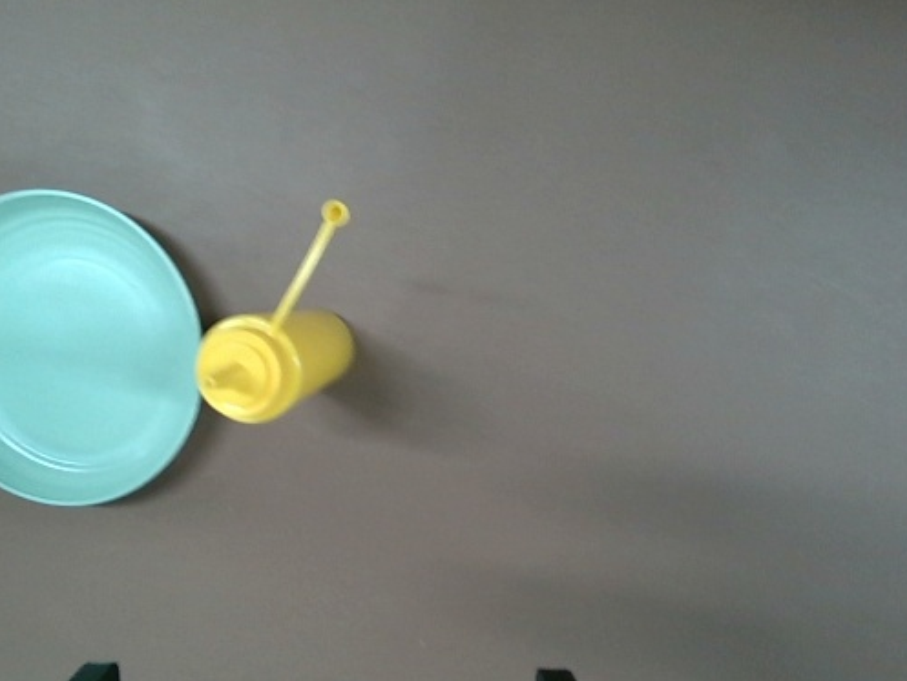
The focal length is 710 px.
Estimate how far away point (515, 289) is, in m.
0.423
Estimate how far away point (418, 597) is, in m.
0.468
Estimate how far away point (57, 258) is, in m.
0.452
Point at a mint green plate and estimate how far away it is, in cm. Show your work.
Pixel: (53, 331)
Edges: (53, 192), (53, 502)
Span in the image = 502 - 192 = 310 px
Physical span ~ 19.7 cm
Depth = focal length * physical span / span in the image = 710 * 19.7 / 310 = 45.1 cm
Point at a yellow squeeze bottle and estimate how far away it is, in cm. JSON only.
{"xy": [260, 360], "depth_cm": 30.2}
